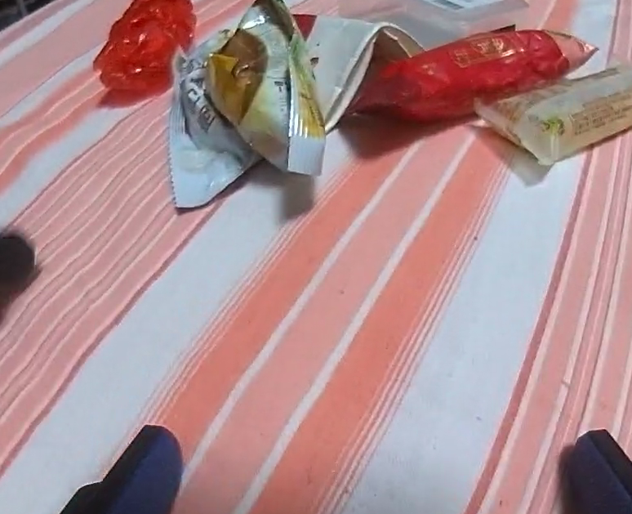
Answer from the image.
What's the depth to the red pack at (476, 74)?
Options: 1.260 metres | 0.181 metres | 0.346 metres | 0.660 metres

0.181 metres

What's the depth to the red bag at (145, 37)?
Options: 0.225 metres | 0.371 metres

0.225 metres

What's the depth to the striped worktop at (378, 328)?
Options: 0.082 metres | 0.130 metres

0.130 metres

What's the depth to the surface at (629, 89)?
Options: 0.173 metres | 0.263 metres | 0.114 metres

0.173 metres

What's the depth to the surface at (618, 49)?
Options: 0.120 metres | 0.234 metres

0.234 metres

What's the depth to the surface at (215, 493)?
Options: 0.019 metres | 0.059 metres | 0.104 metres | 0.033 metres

0.104 metres

